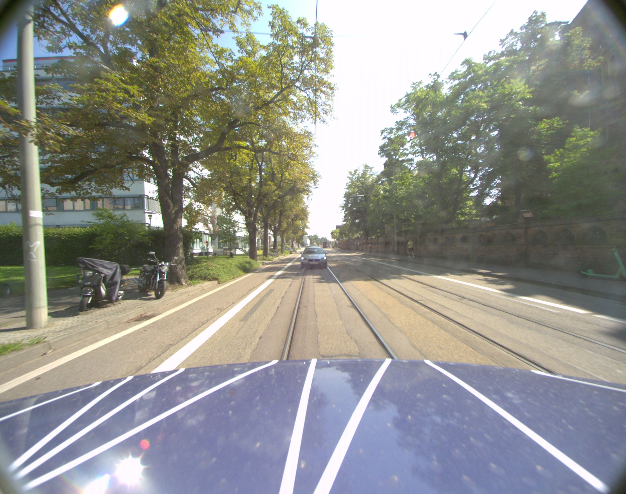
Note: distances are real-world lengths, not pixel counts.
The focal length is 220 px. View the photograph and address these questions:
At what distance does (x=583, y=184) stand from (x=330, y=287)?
12.4 metres

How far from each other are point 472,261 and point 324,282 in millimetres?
10790

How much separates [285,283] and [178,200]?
5.45 metres

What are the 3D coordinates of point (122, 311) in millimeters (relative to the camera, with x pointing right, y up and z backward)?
(-5223, -1686, -5974)

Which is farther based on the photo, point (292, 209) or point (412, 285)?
point (292, 209)

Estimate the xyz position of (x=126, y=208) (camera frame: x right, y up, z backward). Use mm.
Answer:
(-20541, 4512, -24100)

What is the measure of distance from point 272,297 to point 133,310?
3.79m

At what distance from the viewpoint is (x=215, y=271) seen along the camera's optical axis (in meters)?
11.0

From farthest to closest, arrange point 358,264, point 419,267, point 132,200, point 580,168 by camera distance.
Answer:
point 132,200, point 358,264, point 419,267, point 580,168

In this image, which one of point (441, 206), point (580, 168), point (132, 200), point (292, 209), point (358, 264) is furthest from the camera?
point (292, 209)

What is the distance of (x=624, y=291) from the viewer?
649cm

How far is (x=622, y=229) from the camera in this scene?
24.4 ft

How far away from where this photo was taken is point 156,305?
256 inches

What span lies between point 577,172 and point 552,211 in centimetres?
196

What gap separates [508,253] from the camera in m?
11.9

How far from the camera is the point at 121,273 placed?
21.2ft

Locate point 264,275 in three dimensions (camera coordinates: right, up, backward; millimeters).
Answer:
(-2914, -1512, -12756)

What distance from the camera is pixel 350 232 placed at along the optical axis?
6893 centimetres

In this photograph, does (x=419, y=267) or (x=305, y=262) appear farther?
(x=419, y=267)

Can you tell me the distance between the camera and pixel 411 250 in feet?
70.4

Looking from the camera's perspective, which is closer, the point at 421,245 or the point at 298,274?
the point at 298,274

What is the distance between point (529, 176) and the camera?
17.0 meters

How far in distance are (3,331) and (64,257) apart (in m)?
17.9
